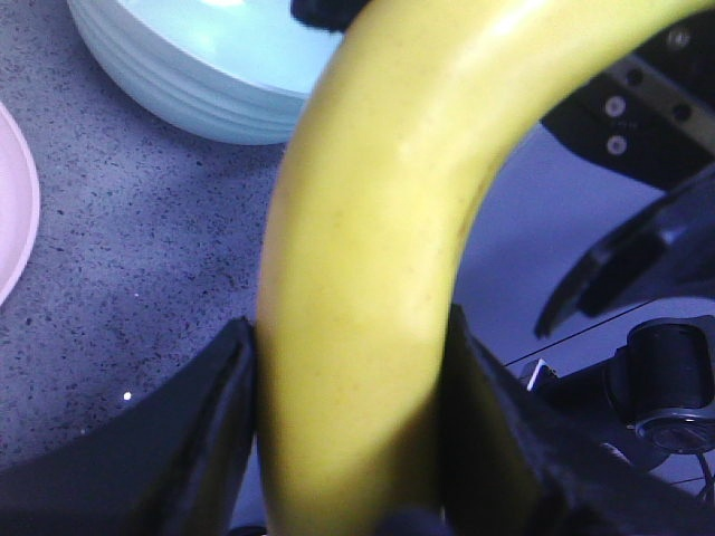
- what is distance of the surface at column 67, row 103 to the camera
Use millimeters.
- 312mm.
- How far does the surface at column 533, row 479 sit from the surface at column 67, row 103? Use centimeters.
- 32.3cm.
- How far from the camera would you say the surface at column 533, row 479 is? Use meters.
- 0.072m.
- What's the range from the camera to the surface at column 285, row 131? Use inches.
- 11.7in.
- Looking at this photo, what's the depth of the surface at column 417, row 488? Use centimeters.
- 10.5cm.
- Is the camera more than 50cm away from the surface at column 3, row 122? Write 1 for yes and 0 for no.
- 0
